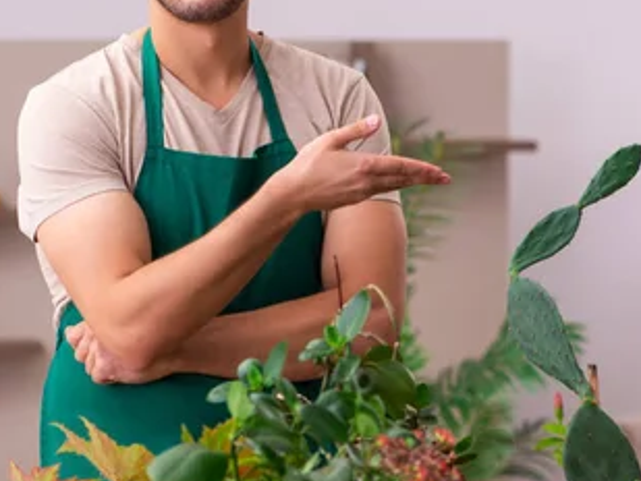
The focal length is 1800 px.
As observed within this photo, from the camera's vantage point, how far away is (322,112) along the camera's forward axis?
6.46 ft

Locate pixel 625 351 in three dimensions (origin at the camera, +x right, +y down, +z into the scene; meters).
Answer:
(1.06, 0.39, 6.30)

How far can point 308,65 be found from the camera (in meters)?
1.99

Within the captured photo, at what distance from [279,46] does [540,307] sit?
0.85m

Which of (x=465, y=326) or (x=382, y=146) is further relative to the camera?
(x=465, y=326)

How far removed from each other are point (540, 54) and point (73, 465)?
4.41 m

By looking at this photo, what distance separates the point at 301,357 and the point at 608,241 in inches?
208

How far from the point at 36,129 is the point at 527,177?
4.28 metres

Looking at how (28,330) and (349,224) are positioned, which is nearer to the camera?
(349,224)

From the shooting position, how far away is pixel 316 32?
5882 mm

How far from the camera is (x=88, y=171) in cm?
186

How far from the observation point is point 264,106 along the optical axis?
1.94 m

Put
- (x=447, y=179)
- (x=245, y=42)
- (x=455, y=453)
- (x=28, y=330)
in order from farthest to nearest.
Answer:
(x=28, y=330) → (x=245, y=42) → (x=447, y=179) → (x=455, y=453)

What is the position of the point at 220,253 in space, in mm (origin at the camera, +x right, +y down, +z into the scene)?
(-95, 13, 1717)

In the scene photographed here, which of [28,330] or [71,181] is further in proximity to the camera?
[28,330]

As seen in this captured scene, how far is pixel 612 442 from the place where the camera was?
1.21 m

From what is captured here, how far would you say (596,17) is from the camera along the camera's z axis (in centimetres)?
614

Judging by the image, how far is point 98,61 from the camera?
194cm

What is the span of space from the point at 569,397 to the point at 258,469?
214 inches

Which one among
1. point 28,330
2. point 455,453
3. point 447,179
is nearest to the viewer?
point 455,453

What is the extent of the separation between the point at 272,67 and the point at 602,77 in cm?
433

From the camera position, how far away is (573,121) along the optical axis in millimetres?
6114

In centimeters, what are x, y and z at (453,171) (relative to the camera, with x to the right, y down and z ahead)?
(41, -21, 553)
